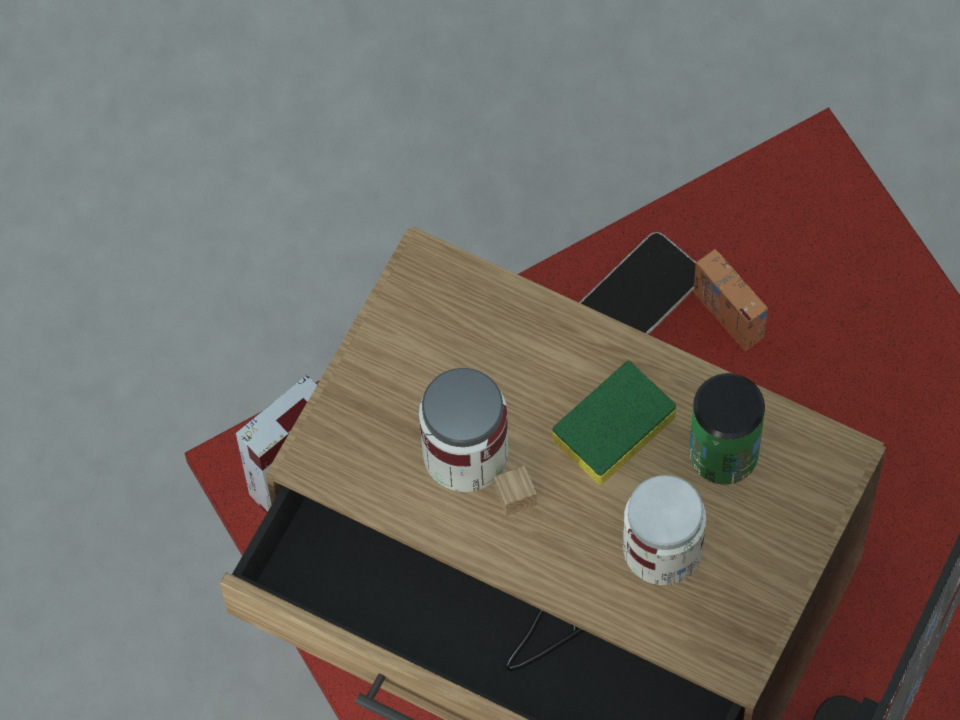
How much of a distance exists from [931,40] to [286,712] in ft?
3.960

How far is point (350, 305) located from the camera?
450.5 cm

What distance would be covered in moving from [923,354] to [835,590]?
33.4 cm

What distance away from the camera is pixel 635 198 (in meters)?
4.555

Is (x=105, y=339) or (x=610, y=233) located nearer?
(x=610, y=233)

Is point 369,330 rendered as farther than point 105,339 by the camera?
No

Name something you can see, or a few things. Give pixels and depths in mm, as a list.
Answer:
- can (726, 428): 3309 mm

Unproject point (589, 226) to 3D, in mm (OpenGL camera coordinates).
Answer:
(138, 168, -4541)

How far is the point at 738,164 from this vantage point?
3.890m

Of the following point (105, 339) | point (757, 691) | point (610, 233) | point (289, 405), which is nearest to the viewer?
point (757, 691)

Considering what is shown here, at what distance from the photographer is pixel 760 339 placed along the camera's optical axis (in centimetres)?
380.4

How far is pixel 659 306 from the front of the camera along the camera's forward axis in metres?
3.817

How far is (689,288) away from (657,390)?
1.367 ft

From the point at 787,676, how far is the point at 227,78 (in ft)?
4.756

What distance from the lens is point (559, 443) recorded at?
3.425 meters

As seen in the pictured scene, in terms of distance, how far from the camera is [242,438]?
3591mm

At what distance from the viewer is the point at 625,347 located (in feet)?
11.404

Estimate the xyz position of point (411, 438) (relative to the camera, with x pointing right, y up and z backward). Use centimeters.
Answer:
(-6.5, -7.5, -344.3)
